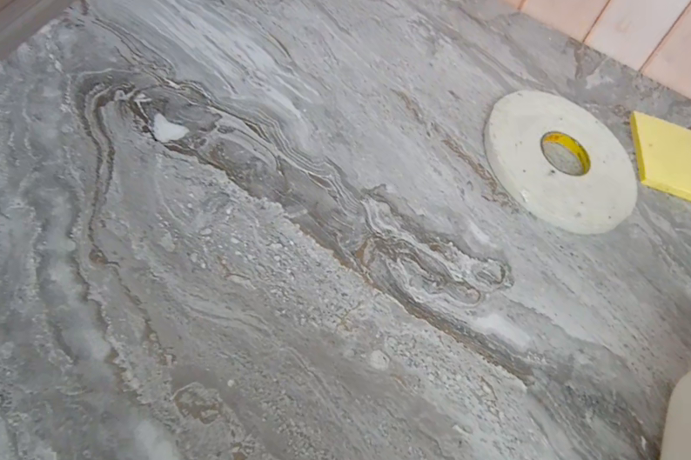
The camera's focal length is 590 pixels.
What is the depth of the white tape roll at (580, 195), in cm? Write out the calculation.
True size ≈ 12.0 cm
Opposite edges: (492, 111), (628, 213)
Size in the image = √((628 - 492)² + (213 - 111)²) = 170 px
Distance from the camera = focal length × true size / size in the image = 590 × 12.0 / 170 = 41.6 cm
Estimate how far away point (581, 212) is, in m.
0.404
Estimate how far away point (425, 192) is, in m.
0.383
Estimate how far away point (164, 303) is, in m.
0.289
